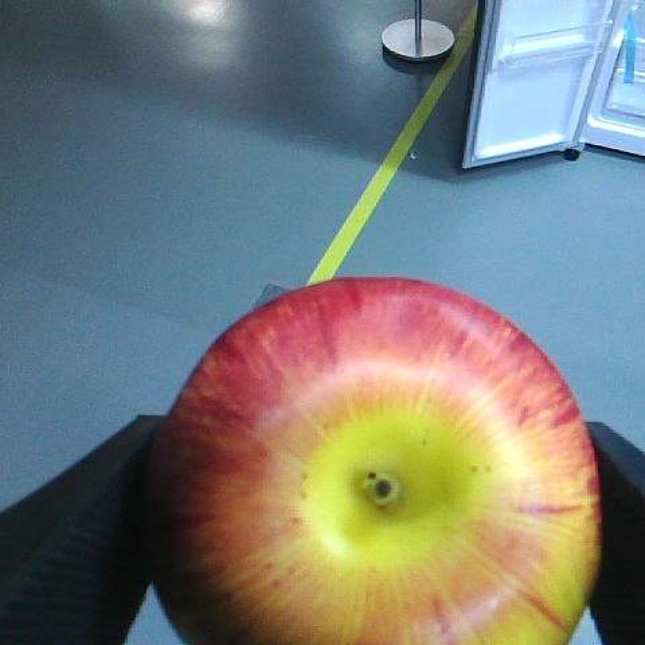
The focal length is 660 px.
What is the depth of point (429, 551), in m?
0.09
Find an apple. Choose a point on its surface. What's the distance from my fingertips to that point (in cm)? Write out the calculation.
Where the fingertips would meet: at (375, 466), depth ~ 12.0 cm
Apple: at (376, 457), depth ~ 9.8 cm
Forward = object depth - fingertip depth = 9.8 - 12.0 = -2.2 cm
Right of the fingertips ~ 0.0 cm
Down from the fingertips ~ -0.7 cm
Total distance = sqrt(forward**2 + right**2 + down**2) = sqrt((-2.2)**2 + 0.0**2 + (-0.7)**2) = 2.3 cm
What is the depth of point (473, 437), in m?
0.10
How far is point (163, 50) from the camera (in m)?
2.51
